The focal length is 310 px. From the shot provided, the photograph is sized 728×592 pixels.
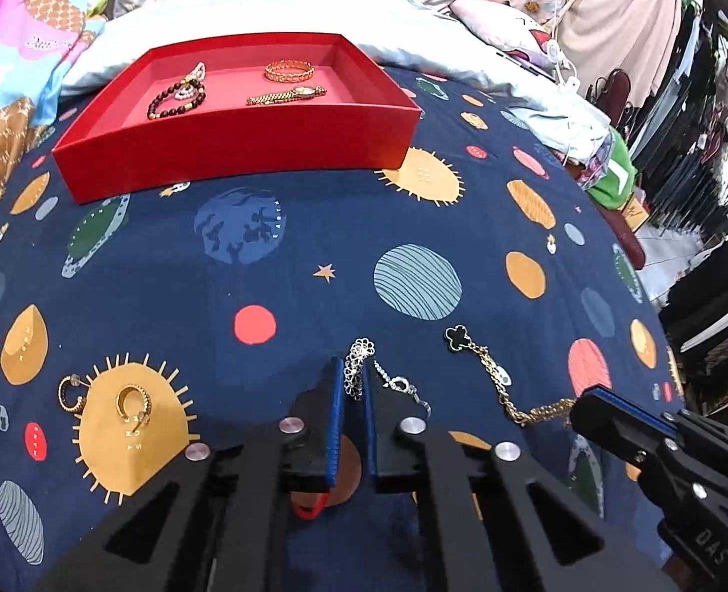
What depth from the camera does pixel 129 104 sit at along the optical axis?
0.19m

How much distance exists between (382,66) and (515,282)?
36.2 centimetres

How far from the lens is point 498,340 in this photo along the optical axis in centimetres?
15.4

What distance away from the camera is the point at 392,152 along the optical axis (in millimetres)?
192

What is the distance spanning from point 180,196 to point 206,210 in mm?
25

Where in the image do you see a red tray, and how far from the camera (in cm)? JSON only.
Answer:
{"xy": [232, 146], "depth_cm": 15.3}

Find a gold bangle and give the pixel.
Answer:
(290, 71)

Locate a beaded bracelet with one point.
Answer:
(175, 99)

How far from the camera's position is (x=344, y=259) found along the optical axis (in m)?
0.16

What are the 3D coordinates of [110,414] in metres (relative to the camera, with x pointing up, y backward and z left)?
(-0.054, -0.093, 0.110)

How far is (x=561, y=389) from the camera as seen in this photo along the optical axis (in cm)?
14.6

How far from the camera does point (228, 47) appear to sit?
0.801ft

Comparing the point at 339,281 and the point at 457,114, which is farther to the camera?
the point at 457,114

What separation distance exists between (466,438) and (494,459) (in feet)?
0.21

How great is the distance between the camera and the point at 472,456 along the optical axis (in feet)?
0.23

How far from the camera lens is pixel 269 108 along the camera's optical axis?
0.455ft

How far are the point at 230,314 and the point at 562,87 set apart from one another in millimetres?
881

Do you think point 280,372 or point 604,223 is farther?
point 604,223

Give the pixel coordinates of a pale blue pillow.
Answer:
(252, 16)

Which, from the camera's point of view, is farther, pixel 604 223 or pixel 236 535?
pixel 604 223

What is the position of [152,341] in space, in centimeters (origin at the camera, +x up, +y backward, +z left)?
(-2.2, -11.5, 9.6)

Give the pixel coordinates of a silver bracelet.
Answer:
(356,362)
